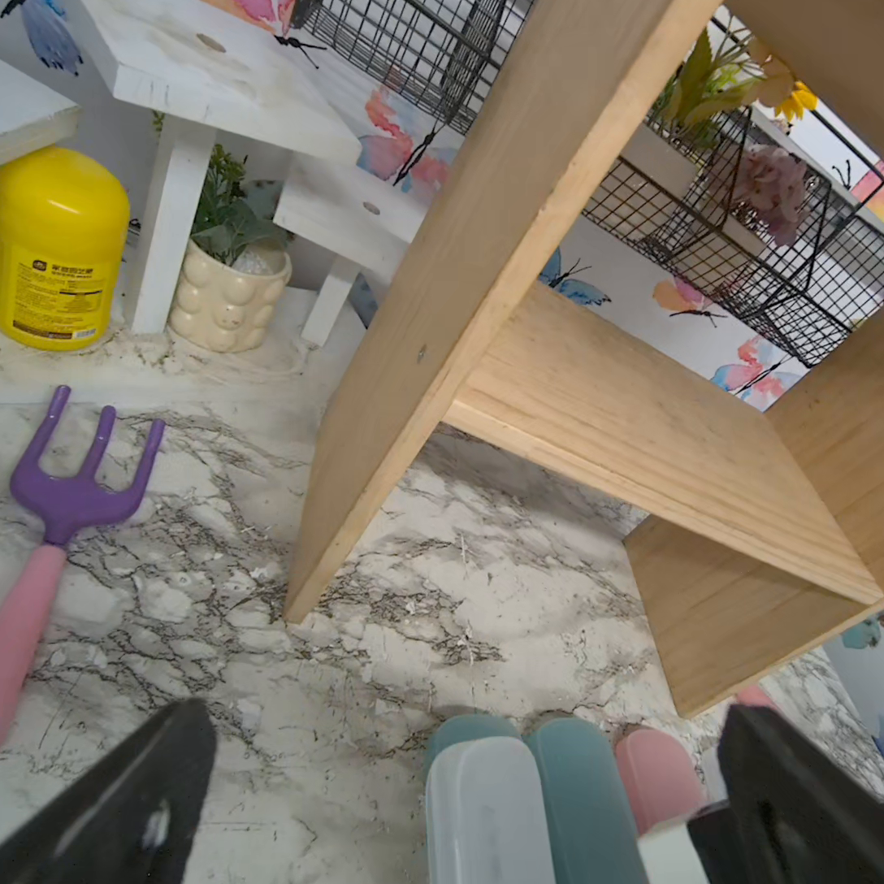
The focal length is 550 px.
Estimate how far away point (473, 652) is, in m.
0.439
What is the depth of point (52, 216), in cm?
33.4
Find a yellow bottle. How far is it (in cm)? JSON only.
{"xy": [60, 202], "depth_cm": 33.4}
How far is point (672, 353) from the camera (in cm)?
73.2
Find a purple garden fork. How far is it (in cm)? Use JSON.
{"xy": [71, 504], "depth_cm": 34.0}
